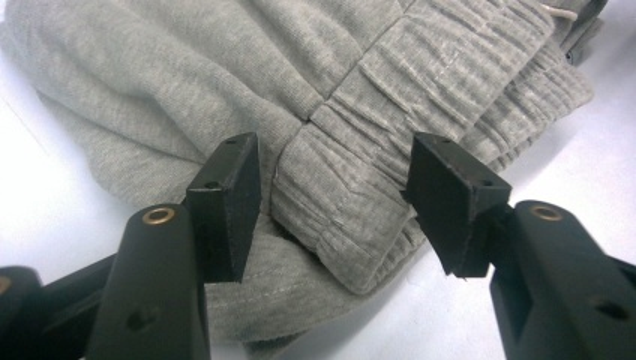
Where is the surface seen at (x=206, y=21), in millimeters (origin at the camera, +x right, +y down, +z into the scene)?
(-41, -58, 119)

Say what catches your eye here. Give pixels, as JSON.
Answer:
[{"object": "ribbed band", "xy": [353, 195]}]

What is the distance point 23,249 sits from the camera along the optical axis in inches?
4.38

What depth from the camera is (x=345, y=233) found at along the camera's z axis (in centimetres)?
10.6

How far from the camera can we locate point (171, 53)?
0.385 ft

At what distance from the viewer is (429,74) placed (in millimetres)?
111

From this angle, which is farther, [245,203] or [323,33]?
[323,33]

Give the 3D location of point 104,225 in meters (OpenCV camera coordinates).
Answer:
(-0.077, 0.017, 0.117)

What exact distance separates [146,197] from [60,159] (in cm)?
4.7

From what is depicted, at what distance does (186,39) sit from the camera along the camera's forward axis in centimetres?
12.0

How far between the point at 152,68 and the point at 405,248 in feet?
0.352

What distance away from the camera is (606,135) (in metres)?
0.162

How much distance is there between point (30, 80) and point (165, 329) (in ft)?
0.461

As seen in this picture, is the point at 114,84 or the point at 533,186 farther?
the point at 533,186

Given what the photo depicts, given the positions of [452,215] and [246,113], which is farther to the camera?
[246,113]

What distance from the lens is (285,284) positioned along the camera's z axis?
100mm

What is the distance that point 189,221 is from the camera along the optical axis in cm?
7.1

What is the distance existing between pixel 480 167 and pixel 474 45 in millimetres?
58
